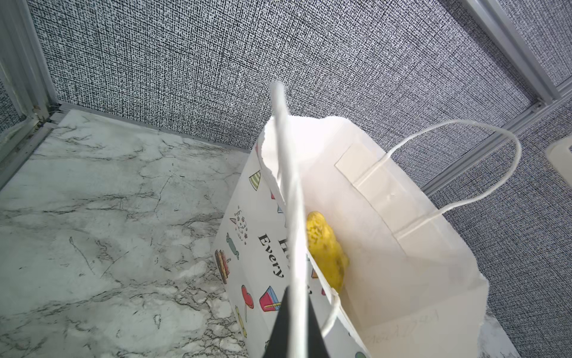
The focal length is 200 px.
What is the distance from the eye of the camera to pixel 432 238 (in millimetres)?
212

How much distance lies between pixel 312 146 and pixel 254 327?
214 mm

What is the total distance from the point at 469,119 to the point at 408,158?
198 millimetres

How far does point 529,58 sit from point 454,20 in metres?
0.20

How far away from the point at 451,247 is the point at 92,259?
423mm

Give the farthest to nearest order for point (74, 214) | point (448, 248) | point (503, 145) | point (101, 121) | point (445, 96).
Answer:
point (503, 145) > point (445, 96) > point (101, 121) > point (74, 214) > point (448, 248)

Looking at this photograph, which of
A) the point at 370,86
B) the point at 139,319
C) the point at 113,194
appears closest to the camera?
the point at 139,319

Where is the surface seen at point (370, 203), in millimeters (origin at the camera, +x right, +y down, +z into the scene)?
(95, 24, 244)

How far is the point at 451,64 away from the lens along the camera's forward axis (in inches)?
18.91

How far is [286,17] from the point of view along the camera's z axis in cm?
36.3

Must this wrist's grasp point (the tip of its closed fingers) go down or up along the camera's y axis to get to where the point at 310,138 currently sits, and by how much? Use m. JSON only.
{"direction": "up", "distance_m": 0.099}

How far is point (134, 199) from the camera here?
32.2cm

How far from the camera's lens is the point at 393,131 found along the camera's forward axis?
60.3cm

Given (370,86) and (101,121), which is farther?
(370,86)

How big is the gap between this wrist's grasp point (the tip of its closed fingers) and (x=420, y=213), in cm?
18.5

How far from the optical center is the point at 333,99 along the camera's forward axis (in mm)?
494

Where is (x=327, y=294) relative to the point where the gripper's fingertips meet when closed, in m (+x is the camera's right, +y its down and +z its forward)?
(0.023, 0.015, 0.032)

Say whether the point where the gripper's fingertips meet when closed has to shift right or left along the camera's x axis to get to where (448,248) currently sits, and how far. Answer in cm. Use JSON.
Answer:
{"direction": "right", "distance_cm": 15.8}

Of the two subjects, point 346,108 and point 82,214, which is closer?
point 82,214

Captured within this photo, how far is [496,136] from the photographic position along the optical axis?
0.69 metres

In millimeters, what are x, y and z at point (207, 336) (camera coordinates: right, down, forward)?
(-114, 192, 265)

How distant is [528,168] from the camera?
615 millimetres

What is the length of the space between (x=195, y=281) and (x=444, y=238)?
324 mm

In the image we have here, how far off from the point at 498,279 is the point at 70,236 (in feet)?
3.46

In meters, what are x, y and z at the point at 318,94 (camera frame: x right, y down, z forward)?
(0.061, -0.197, 0.479)

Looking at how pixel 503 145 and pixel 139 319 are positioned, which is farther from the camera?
pixel 503 145

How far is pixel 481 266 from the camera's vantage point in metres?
0.68
